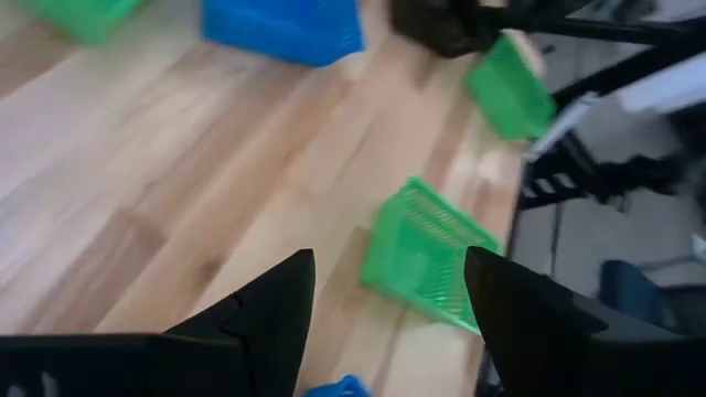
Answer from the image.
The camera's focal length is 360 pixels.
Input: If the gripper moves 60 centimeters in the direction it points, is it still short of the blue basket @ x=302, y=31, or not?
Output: Nope.
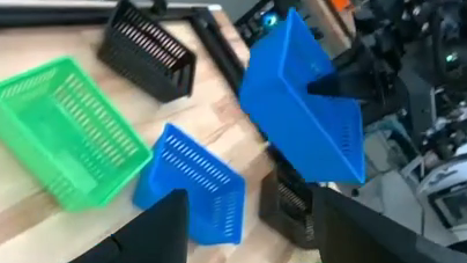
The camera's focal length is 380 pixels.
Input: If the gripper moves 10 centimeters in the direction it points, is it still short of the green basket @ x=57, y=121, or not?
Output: Yep.
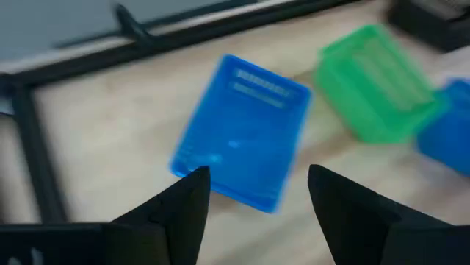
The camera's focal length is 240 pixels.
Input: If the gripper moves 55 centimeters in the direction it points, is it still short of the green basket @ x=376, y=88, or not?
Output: Nope.
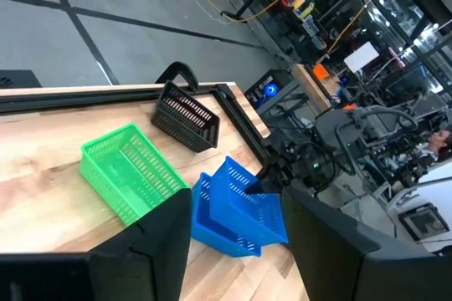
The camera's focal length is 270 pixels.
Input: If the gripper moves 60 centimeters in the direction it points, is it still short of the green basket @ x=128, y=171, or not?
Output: Nope.
